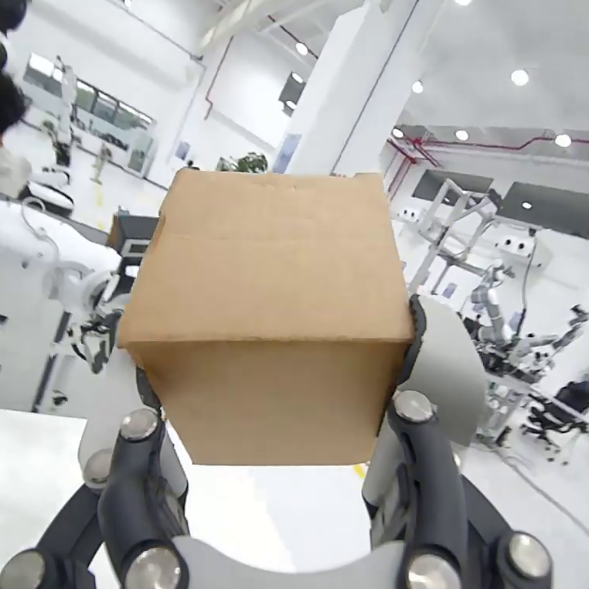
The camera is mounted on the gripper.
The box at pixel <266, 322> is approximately 7.8 cm in width.
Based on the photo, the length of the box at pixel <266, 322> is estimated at 11.5 cm.
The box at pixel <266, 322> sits 9.9 cm from the camera.
